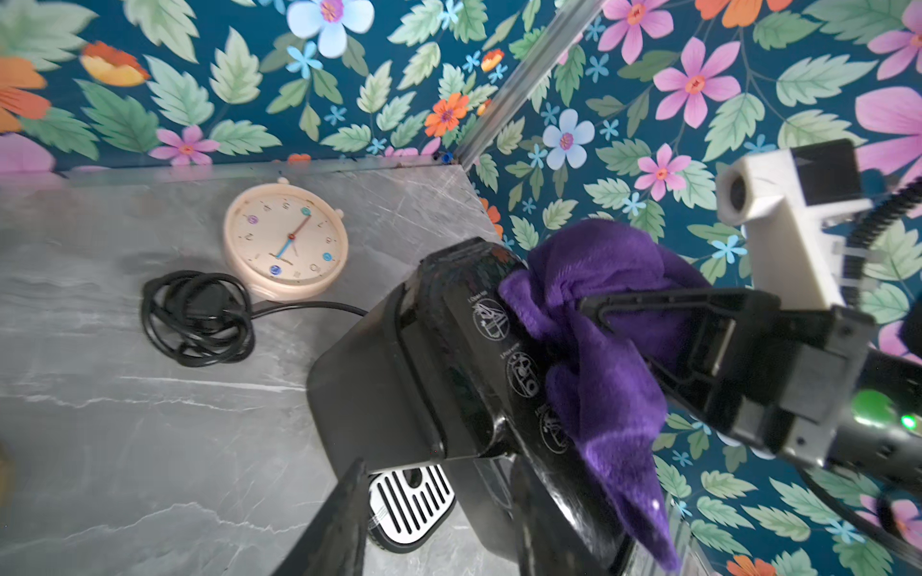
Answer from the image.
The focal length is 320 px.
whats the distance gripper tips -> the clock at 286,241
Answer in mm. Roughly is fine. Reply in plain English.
The distance separating the clock at 286,241 from the fingertips is 329 mm.
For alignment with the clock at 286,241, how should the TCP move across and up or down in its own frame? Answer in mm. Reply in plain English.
Aligning the claw with the clock at 286,241 in the end effector's frame takes 175 mm left and 27 mm down.
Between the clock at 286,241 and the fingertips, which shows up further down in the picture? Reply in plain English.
The fingertips are further down in the picture.
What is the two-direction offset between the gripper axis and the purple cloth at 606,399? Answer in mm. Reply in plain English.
Aligning the claw with the purple cloth at 606,399 in the gripper frame takes 76 mm right and 24 mm down.
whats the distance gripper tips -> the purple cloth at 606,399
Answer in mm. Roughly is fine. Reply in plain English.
The distance separating the purple cloth at 606,399 from the fingertips is 95 mm.
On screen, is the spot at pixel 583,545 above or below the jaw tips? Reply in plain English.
In the camera image, the spot at pixel 583,545 is below the jaw tips.
